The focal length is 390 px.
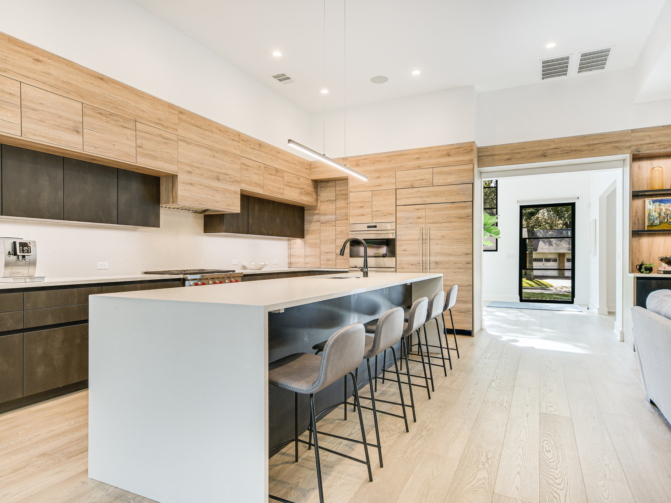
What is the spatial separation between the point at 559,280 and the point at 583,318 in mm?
2313

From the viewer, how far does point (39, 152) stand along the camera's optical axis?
3109 millimetres

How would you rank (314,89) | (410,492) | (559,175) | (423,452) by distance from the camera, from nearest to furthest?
(410,492) → (423,452) → (314,89) → (559,175)

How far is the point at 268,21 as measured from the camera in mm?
3871

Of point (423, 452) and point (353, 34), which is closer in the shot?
point (423, 452)

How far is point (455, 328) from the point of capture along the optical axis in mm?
5277

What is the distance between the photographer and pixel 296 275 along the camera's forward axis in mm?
5840

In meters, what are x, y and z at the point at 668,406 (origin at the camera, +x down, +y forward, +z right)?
(0.89, 2.21, 1.91)

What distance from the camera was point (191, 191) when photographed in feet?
13.6

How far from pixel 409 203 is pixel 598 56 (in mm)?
2776

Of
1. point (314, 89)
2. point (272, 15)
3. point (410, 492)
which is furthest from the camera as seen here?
point (314, 89)

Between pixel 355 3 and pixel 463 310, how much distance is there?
3827mm

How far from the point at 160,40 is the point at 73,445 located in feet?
12.0

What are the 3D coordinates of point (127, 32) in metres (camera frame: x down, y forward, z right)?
(-2.02, 3.55, -1.92)

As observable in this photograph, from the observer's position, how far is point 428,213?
5492 mm

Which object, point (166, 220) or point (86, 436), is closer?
point (86, 436)

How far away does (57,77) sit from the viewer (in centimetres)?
297

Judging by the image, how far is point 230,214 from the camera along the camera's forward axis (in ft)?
16.4

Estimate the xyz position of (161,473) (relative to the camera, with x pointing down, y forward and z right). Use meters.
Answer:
(0.97, 1.69, -0.77)

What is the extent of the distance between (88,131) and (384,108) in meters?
4.03

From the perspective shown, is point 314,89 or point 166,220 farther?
point 314,89

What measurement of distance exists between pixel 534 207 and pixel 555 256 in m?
1.20

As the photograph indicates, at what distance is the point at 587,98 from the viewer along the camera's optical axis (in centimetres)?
493
